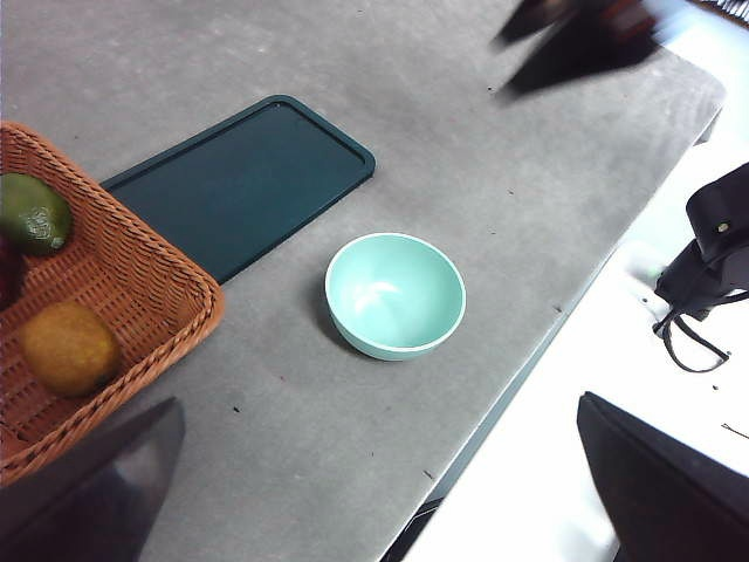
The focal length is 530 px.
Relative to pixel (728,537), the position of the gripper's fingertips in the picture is higher.
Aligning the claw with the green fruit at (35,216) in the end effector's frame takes 27.5 cm left and 2.8 cm down.
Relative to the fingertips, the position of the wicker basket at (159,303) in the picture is higher.
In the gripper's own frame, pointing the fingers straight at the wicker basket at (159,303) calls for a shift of 18.4 cm left and 9.9 cm down.
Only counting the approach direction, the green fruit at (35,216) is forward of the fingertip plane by 30.7 cm.
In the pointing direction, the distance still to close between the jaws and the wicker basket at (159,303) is 29.7 cm.
